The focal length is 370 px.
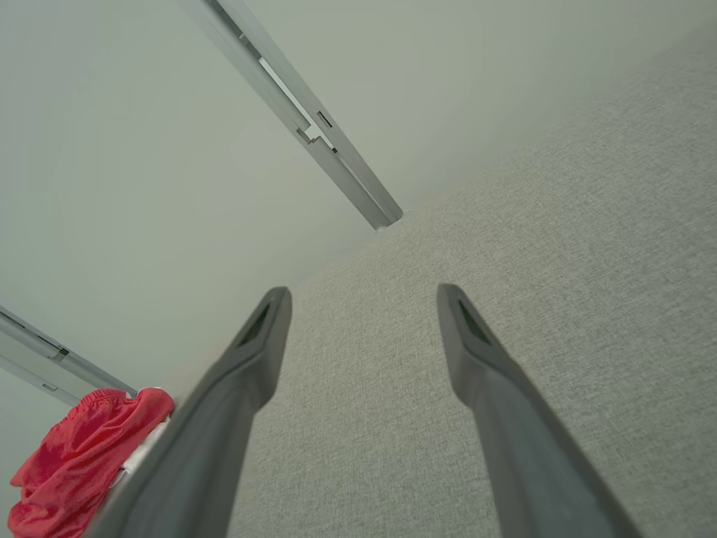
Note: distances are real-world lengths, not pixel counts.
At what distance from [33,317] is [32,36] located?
76.7cm

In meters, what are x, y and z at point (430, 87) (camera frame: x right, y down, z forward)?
(0.125, -0.313, 0.639)

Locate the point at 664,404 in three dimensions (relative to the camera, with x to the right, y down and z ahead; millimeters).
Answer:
(136, 60, 162)

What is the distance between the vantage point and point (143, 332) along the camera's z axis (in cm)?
102.7

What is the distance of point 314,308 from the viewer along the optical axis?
17.01 inches

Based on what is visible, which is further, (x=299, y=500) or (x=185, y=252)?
(x=185, y=252)

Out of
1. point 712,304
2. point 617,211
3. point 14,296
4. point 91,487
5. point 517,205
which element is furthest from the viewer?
point 14,296

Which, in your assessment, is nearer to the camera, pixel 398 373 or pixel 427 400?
pixel 427 400

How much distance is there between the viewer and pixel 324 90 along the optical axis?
650mm

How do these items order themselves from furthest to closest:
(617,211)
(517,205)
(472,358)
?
(517,205) → (617,211) → (472,358)

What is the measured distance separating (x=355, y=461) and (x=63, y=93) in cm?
84.4

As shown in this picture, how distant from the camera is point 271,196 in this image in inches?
30.58

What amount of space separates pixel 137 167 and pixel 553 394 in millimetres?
836

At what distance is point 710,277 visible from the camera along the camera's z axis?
18.3cm

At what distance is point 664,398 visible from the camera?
16.4cm

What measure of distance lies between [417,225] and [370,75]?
352mm

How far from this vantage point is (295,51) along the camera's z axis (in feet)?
2.023

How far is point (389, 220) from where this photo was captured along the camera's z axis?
31.06 inches

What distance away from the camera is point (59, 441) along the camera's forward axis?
0.387 metres

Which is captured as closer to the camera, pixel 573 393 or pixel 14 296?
pixel 573 393

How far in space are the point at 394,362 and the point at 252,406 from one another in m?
0.211

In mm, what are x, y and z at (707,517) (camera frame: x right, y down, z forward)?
(130, 92, 132)

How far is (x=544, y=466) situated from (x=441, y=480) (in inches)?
6.46
